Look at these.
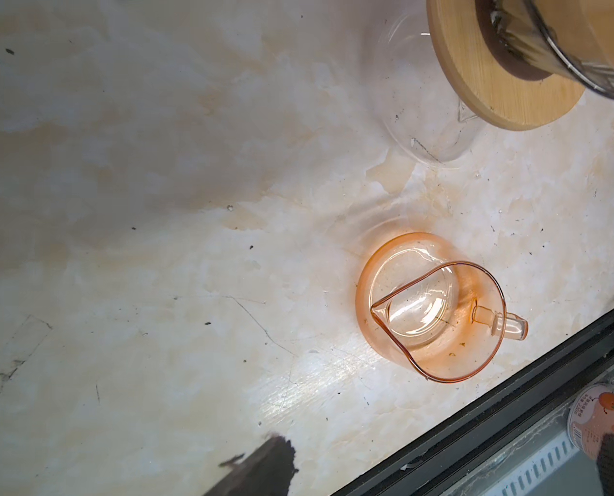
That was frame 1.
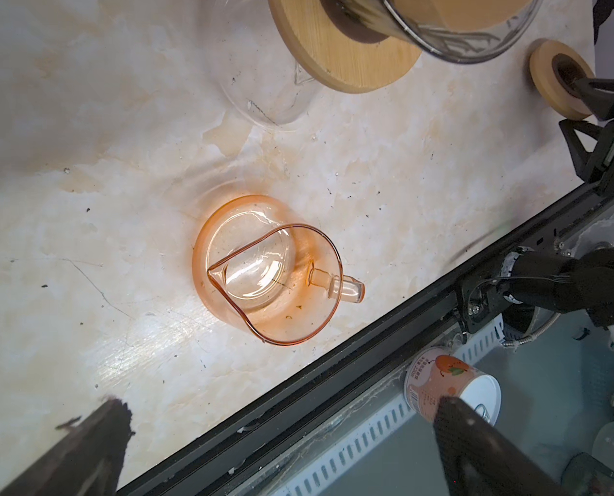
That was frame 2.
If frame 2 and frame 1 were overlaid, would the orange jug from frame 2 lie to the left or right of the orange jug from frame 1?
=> left
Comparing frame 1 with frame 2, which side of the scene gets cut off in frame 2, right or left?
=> left
